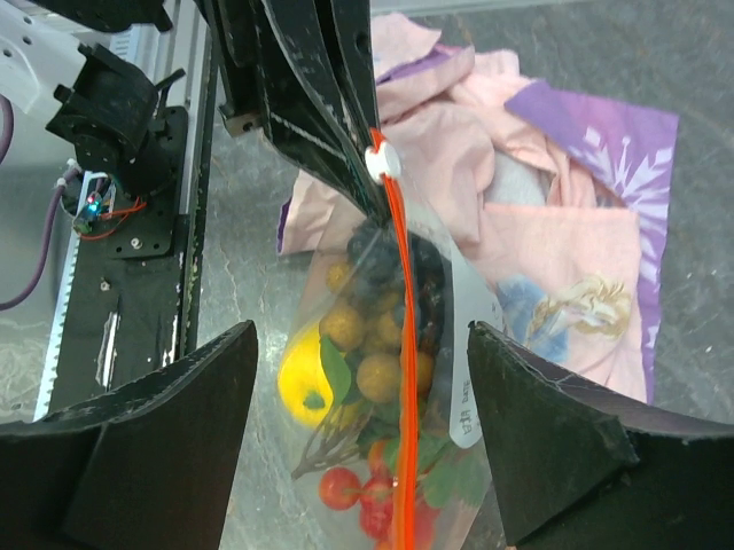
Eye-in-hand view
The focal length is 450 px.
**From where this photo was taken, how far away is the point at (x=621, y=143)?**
48.9 centimeters, roughly.

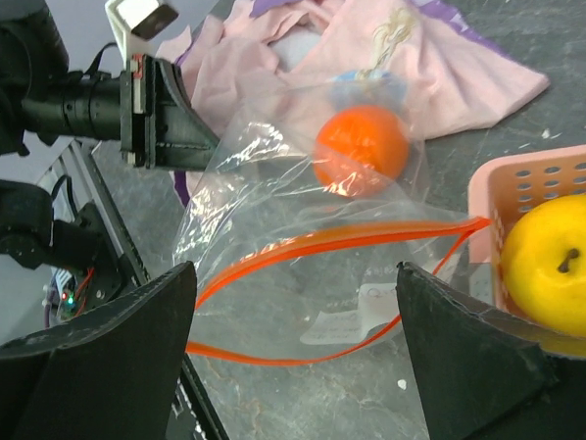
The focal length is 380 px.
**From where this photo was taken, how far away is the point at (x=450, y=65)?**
33.6 centimeters, roughly.

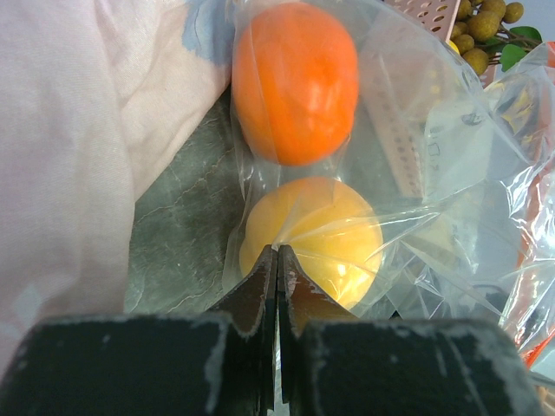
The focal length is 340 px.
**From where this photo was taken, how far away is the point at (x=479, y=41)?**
35.6 centimeters, roughly.

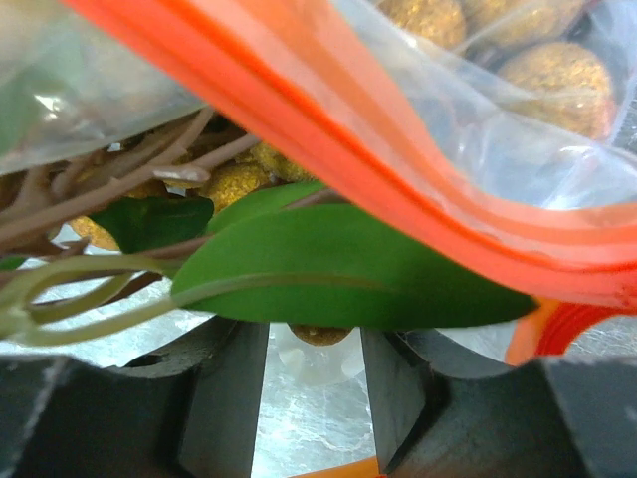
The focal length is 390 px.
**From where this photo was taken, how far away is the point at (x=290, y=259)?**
8.0 centimeters, roughly.

